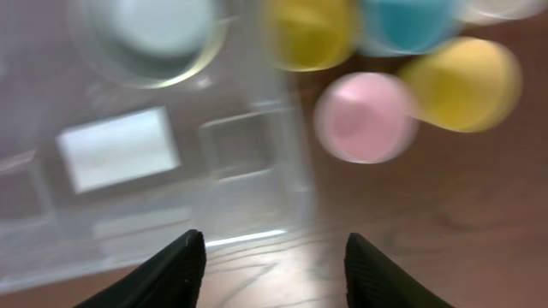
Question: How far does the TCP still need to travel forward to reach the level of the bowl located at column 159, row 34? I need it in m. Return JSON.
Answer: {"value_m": 0.245}

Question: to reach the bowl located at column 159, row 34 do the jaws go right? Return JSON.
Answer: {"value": false}

